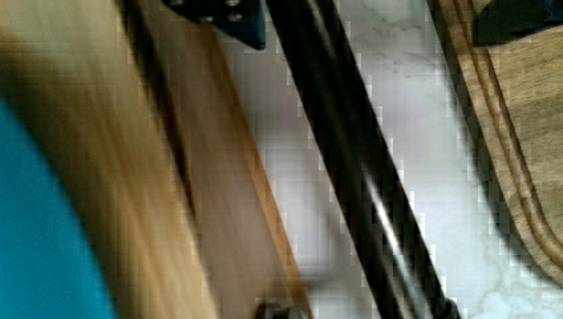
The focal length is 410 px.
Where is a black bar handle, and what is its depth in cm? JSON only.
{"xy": [359, 173], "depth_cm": 12.1}
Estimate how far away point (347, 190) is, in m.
0.12
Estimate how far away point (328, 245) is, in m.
0.21
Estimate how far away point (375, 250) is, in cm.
12.0
